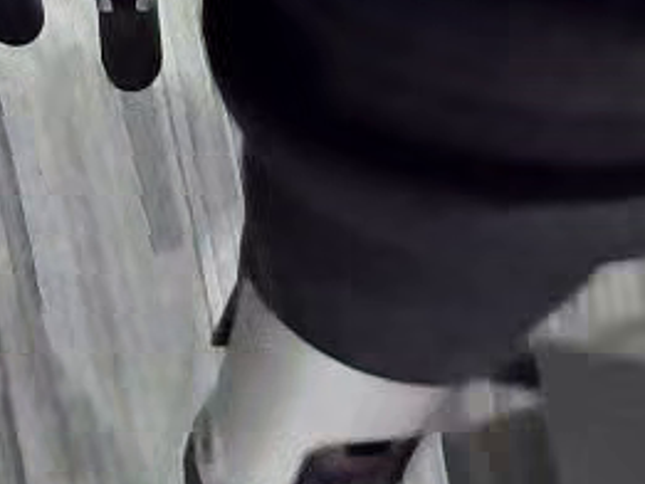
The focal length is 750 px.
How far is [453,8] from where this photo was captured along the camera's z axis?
5.9 cm

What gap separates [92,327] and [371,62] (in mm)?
529

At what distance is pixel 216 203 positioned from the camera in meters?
0.591

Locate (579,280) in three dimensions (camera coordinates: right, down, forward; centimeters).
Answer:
(2.6, 0.4, 8.4)

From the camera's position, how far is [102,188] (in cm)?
55.1

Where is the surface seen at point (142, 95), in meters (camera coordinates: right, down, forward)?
(-0.141, -0.114, 0.560)

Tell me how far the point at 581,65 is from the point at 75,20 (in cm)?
53.7

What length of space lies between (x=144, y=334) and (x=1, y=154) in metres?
0.176

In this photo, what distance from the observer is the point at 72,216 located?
1.781 ft

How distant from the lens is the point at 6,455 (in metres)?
0.536

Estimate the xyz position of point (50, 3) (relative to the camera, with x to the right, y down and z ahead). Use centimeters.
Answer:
(-20.5, -17.9, 52.8)

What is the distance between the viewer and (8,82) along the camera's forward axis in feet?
1.697

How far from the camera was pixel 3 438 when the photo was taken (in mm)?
534

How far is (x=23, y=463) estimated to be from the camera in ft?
1.777

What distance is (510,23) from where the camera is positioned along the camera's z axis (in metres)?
0.061
